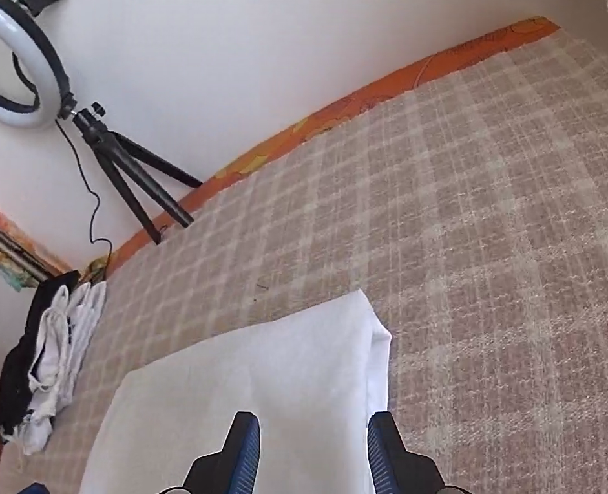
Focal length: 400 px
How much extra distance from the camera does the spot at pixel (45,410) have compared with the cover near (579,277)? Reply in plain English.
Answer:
Measured from the camera, the spot at pixel (45,410) sits behind the cover near (579,277) by 8.8 inches.
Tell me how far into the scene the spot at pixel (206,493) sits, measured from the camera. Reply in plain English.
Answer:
Seen from the camera, the spot at pixel (206,493) lies at a depth of 2.8 inches.
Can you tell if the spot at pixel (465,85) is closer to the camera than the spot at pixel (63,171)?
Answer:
yes
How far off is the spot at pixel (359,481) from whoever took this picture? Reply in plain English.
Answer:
The z-distance from the camera to the spot at pixel (359,481) is 5.1 inches.
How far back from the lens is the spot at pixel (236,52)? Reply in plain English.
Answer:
The spot at pixel (236,52) sits 16.5 inches from the camera.
